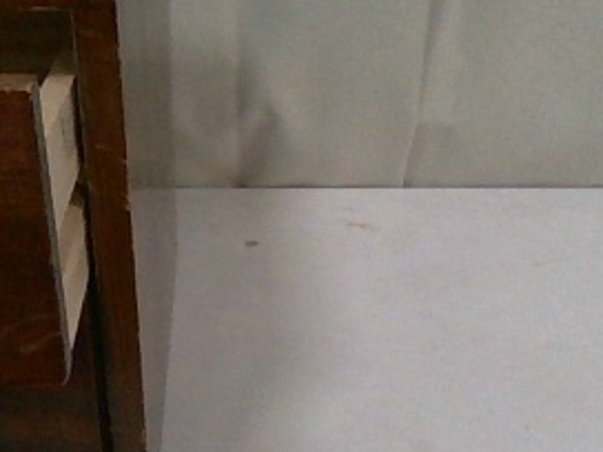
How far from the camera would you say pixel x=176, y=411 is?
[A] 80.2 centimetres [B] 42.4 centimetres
[B]

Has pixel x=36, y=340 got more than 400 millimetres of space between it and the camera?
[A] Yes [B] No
[B]

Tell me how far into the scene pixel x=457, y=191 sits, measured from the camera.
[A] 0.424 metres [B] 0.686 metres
[B]

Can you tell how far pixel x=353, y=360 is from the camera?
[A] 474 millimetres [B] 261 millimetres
[A]

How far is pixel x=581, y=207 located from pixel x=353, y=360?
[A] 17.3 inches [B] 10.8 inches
[B]

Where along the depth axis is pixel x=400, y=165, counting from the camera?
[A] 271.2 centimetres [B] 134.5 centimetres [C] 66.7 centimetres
[C]

